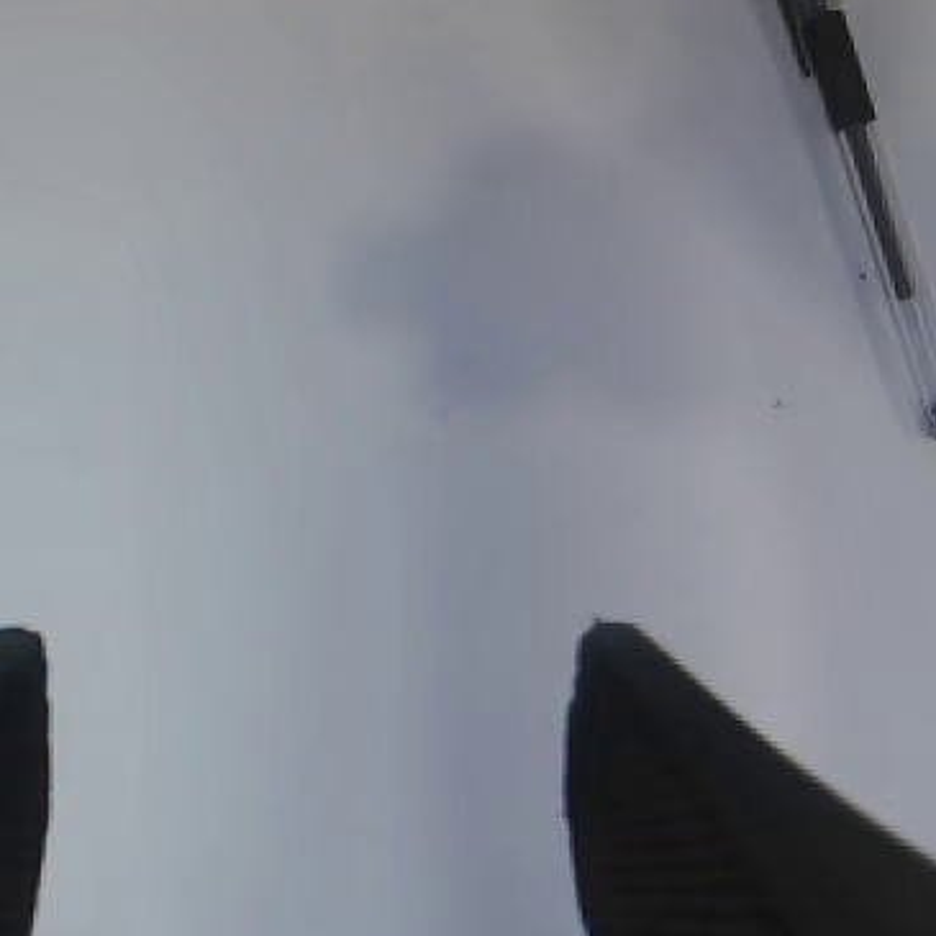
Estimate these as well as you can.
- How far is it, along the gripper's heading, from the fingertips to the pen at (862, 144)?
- 22.5 cm
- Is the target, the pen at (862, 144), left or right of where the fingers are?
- Right
